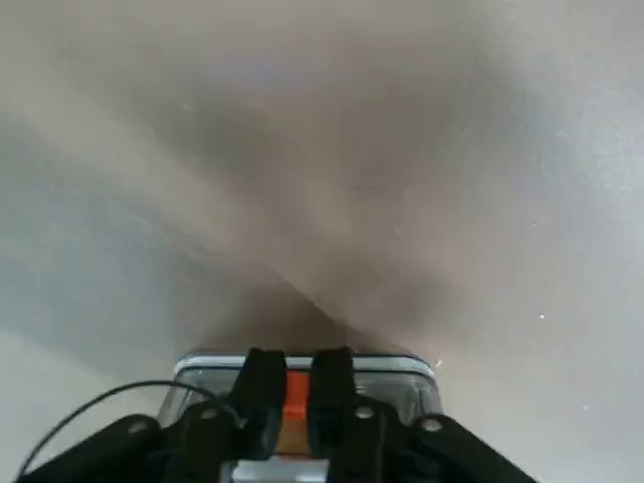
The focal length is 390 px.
Give me the range from the camera to the point at (361, 225). [centimeters] No need to be exact.
Somewhere near 14 centimetres.
Give me the range from the camera to the point at (280, 365). [centimeters] No need to be exact.
Somewhere near 13 centimetres.
Give me the range from the camera to the point at (283, 65). [centimeters] No need to be exact.
Somewhere near 11 centimetres.
Give me the range from the camera to the point at (26, 113). [centimeters] No need to be exact.
Somewhere near 13 centimetres.
Give me the range from the camera to the point at (434, 311). [centimeters] No need to be exact.
Somewhere near 17 centimetres.
